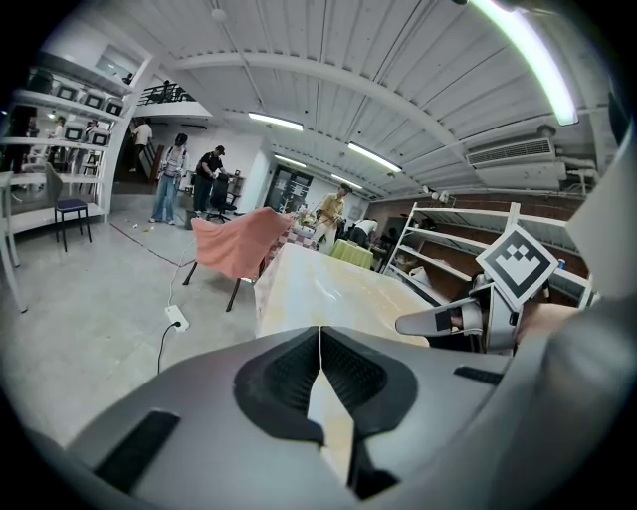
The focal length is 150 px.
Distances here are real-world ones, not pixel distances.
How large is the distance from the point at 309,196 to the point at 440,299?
483.4cm

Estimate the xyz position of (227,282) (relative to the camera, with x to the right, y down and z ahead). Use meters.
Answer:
(-0.950, 0.289, 1.417)

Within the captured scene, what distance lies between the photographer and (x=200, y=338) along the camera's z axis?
2.442 ft

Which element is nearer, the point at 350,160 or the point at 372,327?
the point at 372,327

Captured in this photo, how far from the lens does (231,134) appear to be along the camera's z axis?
3662 millimetres

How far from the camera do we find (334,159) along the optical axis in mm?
4314

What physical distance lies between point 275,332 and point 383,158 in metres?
3.440

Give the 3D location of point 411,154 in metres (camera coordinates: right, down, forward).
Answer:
(1.930, -2.080, 2.502)

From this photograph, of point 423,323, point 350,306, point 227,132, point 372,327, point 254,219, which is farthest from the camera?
point 227,132

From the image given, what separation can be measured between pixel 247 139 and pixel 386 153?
4130mm

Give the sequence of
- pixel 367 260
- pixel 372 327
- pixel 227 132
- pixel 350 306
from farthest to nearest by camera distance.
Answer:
pixel 227 132 → pixel 367 260 → pixel 350 306 → pixel 372 327

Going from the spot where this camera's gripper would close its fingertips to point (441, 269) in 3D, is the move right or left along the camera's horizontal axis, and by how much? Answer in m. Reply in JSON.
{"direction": "right", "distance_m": 2.180}

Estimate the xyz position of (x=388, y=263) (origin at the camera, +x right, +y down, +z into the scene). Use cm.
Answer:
(150.4, 18.8, 306.3)

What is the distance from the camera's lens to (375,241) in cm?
470.6

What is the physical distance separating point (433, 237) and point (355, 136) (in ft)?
8.627

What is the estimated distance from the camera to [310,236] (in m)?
1.699

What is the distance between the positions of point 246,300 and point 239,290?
0.532ft

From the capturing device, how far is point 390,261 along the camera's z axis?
304.9cm

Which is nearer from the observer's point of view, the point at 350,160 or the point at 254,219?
the point at 254,219

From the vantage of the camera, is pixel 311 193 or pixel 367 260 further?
pixel 311 193

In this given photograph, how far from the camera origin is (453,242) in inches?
74.06

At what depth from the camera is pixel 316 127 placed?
114.88 inches

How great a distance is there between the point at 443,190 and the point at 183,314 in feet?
15.958

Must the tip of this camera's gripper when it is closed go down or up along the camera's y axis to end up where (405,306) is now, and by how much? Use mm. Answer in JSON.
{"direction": "down", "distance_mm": 103}

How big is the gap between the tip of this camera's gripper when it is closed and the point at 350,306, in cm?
20.4

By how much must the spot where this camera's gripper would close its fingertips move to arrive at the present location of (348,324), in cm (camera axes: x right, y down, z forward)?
(4.3, 6.3, 12.7)

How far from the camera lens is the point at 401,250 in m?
3.085
